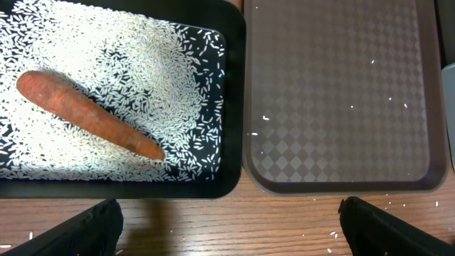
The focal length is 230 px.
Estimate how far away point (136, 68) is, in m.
0.228
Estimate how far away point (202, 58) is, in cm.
24.8
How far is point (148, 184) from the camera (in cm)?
21.6
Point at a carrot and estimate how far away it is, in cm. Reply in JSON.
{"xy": [87, 114], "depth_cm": 19.1}
